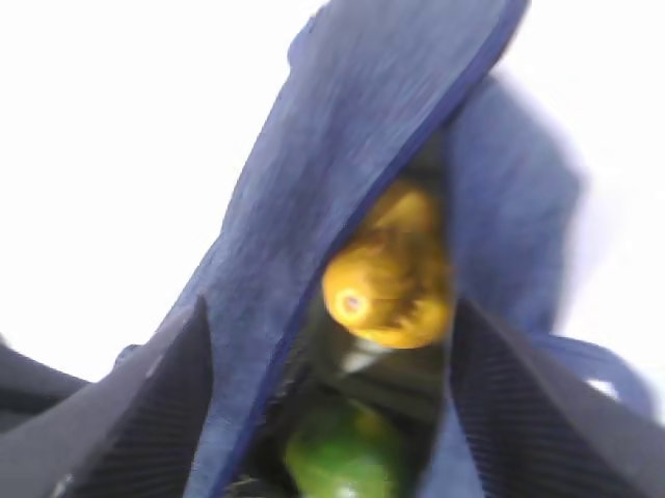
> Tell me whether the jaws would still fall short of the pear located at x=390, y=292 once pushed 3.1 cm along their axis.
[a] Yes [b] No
a
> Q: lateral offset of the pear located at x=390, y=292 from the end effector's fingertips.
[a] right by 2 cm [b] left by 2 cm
a
